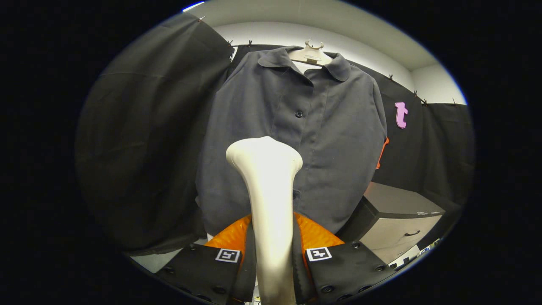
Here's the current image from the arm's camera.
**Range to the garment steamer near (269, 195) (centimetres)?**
It's about 11.4 cm away.

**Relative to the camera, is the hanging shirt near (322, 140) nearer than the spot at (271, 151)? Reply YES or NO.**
NO

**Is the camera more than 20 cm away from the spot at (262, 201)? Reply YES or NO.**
NO

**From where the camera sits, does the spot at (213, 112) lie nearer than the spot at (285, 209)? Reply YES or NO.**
NO

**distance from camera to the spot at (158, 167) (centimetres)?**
The camera is 61.4 cm from the spot at (158, 167).

